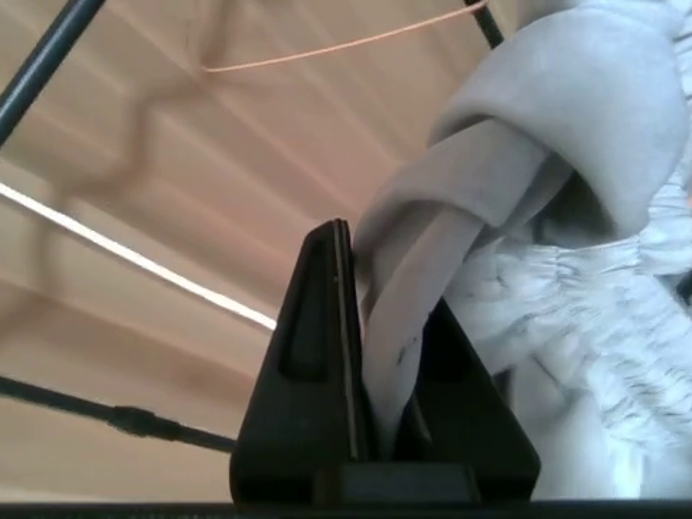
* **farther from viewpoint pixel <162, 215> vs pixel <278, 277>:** pixel <278, 277>
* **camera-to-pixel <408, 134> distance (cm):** 94.5
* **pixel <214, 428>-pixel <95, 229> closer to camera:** pixel <95, 229>
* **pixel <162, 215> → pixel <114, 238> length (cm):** 8.2
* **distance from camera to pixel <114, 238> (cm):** 62.5
